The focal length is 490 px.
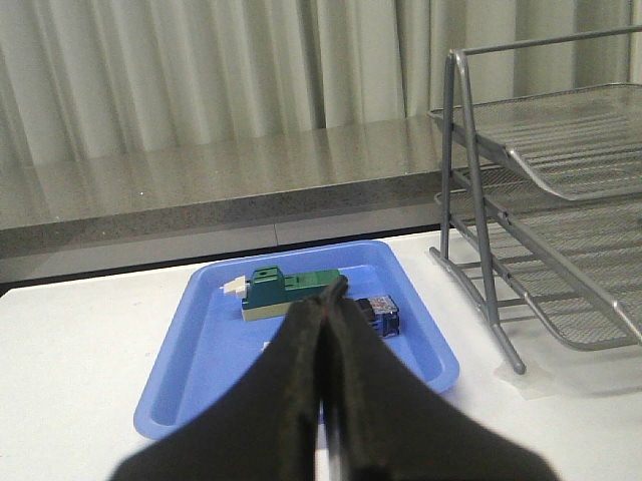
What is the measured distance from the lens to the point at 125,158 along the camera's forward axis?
1254mm

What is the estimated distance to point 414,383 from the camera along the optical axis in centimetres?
8.1

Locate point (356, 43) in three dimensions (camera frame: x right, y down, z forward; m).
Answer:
(0.088, -0.445, 1.254)

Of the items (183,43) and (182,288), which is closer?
(182,288)

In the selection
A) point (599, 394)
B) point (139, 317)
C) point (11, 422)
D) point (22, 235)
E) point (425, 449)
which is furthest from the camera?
point (22, 235)

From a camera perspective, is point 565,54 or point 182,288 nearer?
point 182,288

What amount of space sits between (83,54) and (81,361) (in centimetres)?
97.4

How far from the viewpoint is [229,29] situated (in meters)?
1.247

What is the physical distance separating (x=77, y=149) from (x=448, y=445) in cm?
145.6

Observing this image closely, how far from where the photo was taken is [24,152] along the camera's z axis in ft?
4.279

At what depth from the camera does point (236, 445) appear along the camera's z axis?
0.065 metres

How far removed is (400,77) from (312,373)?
1282 millimetres

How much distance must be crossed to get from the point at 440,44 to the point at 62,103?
991mm

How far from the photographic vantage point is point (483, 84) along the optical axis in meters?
1.335

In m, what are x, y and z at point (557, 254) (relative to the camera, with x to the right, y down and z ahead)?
(0.164, 0.025, 0.344)

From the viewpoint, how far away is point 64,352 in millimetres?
564

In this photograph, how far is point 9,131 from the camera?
1291 millimetres

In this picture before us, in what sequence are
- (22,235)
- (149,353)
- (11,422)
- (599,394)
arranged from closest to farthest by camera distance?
(599,394)
(11,422)
(149,353)
(22,235)

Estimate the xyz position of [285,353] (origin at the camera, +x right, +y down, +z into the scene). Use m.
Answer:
(-0.007, 0.025, 0.092)

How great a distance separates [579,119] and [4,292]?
34.43 inches

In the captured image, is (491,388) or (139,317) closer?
(491,388)

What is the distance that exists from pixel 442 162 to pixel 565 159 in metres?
0.136

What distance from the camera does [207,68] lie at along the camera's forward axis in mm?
1273
